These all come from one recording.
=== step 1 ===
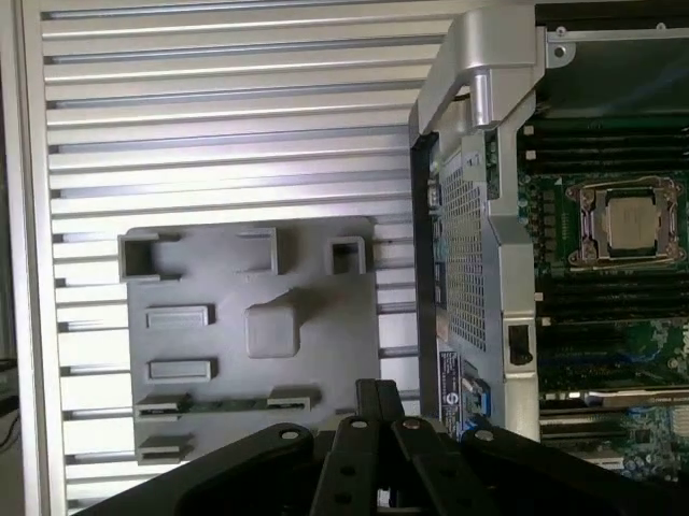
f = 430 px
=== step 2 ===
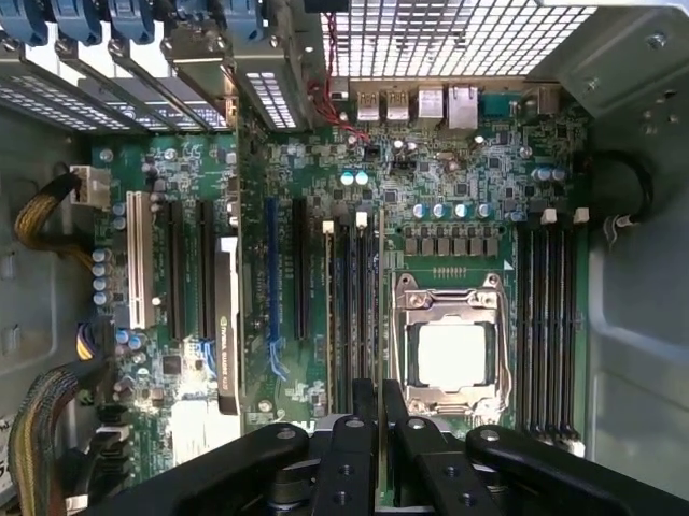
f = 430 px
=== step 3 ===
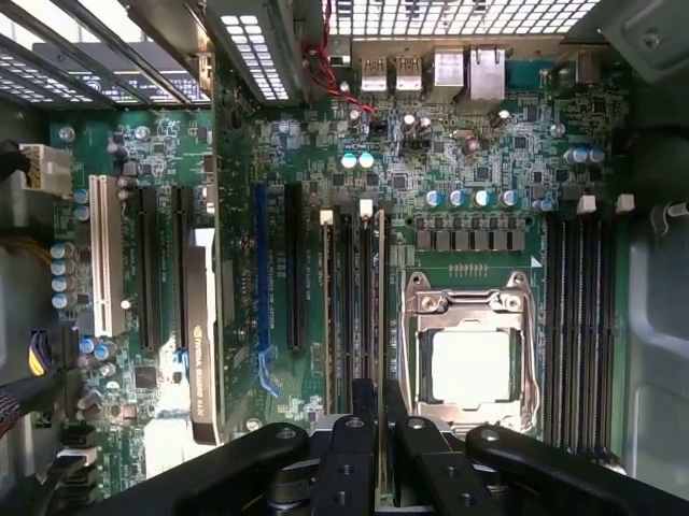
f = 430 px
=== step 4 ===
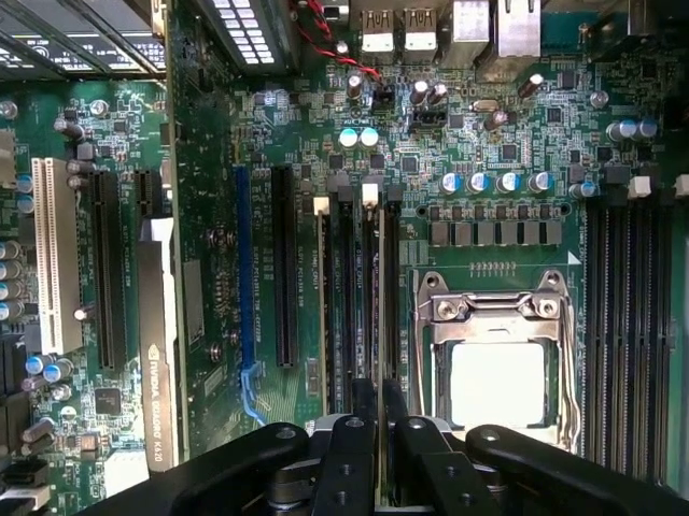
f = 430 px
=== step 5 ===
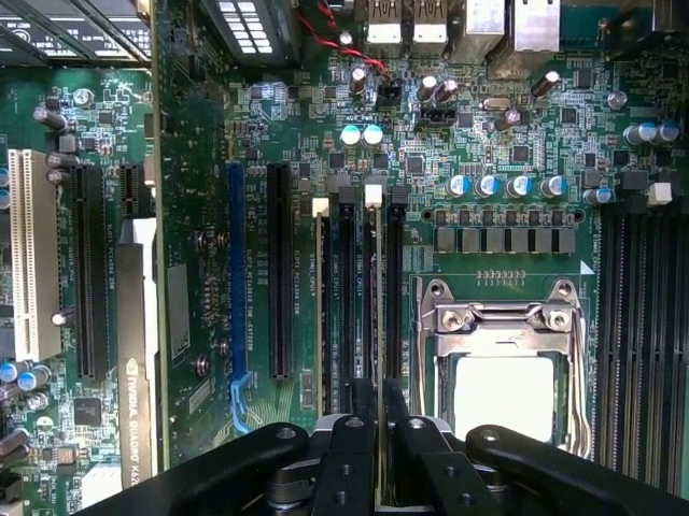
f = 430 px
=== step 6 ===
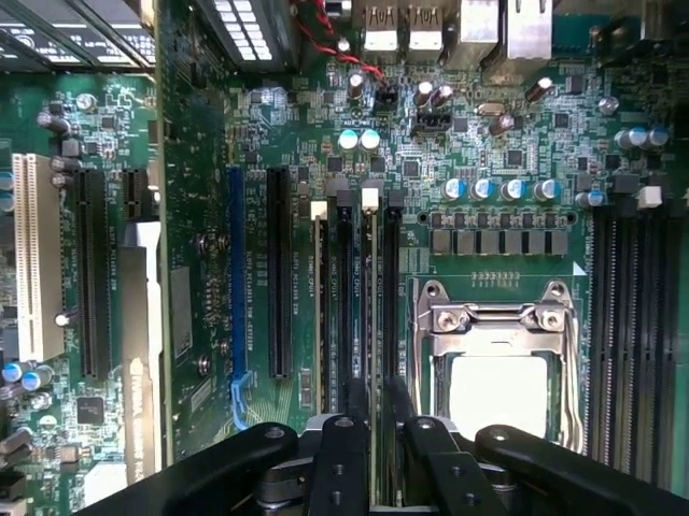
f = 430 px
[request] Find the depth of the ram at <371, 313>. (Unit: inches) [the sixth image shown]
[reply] About 7.2 inches from the camera.
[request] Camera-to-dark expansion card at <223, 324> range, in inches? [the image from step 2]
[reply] 8.1 inches from the camera.
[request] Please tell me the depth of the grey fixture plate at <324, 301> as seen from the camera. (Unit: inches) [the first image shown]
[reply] Maybe 14.5 inches.
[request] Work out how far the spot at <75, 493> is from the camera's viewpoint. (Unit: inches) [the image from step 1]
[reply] It's roughly 14.8 inches from the lens.
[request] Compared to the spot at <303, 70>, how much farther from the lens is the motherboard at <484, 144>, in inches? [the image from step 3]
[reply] About 1.3 inches further away.
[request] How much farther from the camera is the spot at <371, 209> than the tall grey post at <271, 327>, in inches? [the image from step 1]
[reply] Roughly 5.8 inches farther from the camera.
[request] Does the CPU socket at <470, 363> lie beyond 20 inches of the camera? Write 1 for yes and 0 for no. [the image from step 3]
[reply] 0
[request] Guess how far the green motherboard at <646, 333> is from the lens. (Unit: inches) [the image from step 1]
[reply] Maybe 14.1 inches.
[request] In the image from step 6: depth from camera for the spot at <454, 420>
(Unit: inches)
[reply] The camera is 7.3 inches from the spot at <454, 420>.
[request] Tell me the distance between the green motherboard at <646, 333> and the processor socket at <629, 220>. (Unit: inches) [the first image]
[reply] The distance is about 3.9 inches.
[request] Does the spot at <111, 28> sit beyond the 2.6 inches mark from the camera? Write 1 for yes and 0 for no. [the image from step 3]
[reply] 1
